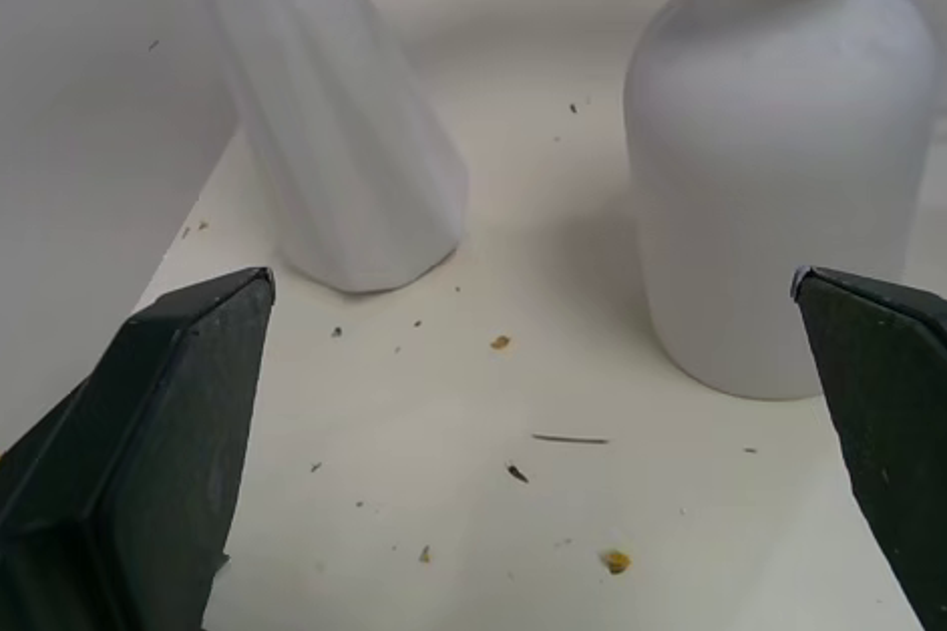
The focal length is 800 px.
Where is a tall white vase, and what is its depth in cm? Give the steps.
Pixel: (360, 163)
Opposite edges: (240, 115), (407, 64)
Size in the image = √((407 - 240)² + (115 - 64)²) = 175 px
Real size ≈ 6.1 cm
Distance = focal length × real size / size in the image = 800 × 6.1 / 175 = 27.9 cm
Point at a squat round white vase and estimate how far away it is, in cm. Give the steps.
Pixel: (781, 83)
Opposite edges: (628, 133), (929, 133)
Size in the image = 929 - 628 = 301 px
Real size ≈ 7.0 cm
Distance = focal length × real size / size in the image = 800 × 7.0 / 301 = 18.6 cm
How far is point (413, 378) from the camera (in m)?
0.28
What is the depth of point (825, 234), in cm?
19.4
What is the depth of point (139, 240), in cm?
37.1
